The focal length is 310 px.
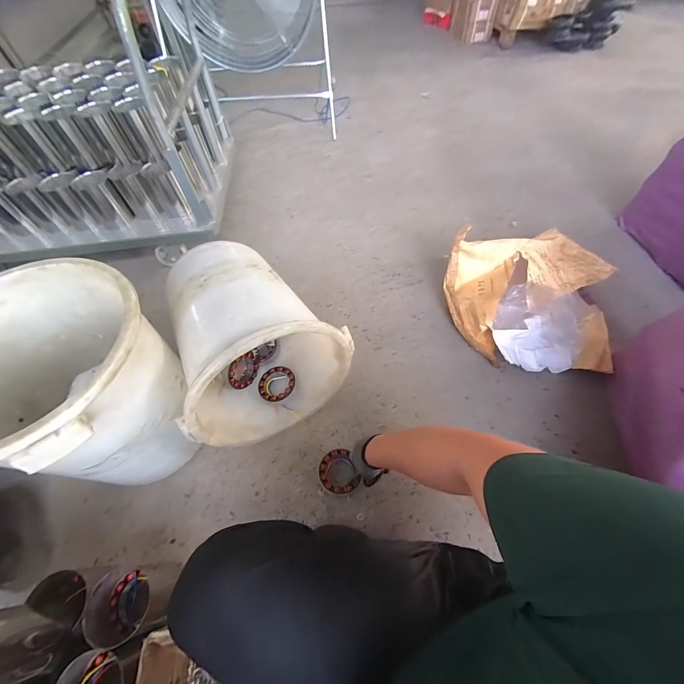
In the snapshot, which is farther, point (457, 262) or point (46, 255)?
point (46, 255)

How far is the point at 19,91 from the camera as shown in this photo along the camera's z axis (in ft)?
3.698

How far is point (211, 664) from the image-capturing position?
0.356 m

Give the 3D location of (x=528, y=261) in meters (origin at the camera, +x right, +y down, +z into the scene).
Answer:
(0.608, -0.264, 1.021)

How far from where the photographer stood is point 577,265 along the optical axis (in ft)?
3.664

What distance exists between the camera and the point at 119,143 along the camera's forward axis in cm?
107.5

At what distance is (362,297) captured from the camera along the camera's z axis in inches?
46.75

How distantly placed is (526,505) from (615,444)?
0.871m

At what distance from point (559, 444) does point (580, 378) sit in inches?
9.22

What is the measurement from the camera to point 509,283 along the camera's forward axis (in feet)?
3.263

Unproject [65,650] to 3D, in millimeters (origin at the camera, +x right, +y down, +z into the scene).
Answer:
(-506, 564, 573)

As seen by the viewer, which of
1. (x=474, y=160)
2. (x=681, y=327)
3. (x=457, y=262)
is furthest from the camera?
(x=474, y=160)

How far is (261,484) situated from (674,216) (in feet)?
5.435

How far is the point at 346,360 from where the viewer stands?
0.825 metres

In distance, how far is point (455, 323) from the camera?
1062 mm

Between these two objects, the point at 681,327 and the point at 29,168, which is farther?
the point at 29,168

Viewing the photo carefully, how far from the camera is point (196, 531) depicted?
2.566 feet

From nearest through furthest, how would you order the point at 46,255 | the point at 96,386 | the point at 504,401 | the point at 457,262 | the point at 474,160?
the point at 96,386
the point at 504,401
the point at 457,262
the point at 46,255
the point at 474,160

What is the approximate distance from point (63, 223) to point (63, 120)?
0.347 metres

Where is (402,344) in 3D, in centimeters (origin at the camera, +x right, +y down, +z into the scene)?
(20.8, 0.7, 107.4)

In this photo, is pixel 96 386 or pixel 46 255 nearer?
pixel 96 386

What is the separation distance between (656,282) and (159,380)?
1637 millimetres

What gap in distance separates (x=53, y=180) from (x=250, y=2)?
1362 millimetres
